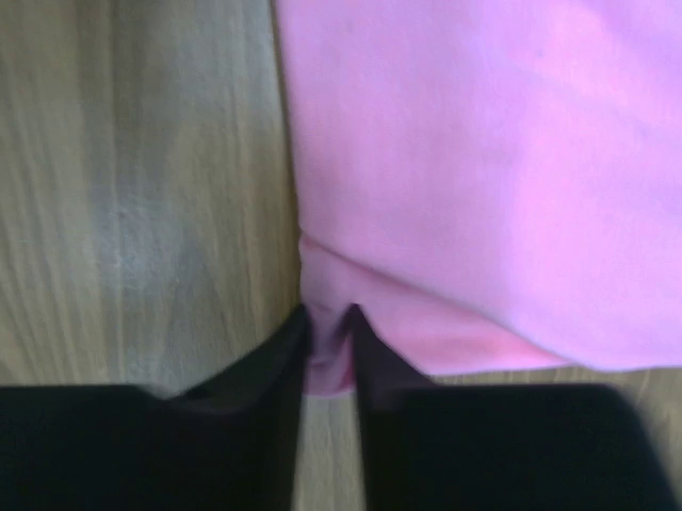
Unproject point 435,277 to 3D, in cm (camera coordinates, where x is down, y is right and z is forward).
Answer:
(0.7, 3.3, 14.9)

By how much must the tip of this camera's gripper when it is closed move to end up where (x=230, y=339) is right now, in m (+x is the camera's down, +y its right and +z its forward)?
(0.010, -0.035, 0.003)

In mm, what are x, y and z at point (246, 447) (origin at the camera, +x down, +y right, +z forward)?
(25, -13, 55)

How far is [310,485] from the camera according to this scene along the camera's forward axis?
175mm

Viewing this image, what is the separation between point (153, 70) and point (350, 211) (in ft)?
0.241

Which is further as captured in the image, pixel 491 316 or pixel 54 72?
pixel 491 316

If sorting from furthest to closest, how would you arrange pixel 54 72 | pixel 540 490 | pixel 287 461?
pixel 54 72 > pixel 287 461 > pixel 540 490

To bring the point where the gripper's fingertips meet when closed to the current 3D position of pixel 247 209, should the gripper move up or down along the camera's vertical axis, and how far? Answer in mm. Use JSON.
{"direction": "up", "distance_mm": 36}

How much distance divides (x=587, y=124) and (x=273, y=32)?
4.36 inches

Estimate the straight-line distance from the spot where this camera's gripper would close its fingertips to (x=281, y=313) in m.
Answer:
0.017

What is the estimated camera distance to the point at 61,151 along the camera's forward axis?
12.7 centimetres

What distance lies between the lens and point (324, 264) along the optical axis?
0.144 m

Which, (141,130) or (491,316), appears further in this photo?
(491,316)

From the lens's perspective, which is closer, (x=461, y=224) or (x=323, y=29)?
(x=323, y=29)

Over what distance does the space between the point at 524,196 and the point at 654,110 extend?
5.7 cm

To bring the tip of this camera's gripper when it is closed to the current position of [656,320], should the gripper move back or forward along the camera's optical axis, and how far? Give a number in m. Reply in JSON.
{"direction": "forward", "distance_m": 0.020}

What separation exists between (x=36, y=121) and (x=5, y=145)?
1.2 centimetres

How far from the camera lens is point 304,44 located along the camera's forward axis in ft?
0.420

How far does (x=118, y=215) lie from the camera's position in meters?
0.134

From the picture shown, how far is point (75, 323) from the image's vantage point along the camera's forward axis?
0.141m

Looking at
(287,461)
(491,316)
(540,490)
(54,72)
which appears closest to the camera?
(540,490)

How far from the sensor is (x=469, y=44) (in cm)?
13.2

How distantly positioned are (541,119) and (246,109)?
99mm

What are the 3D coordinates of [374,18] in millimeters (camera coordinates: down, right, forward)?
(-73, 10, 127)

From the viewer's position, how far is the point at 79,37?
0.394 ft

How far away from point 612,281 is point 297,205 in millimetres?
124

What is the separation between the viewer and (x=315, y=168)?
0.448 ft
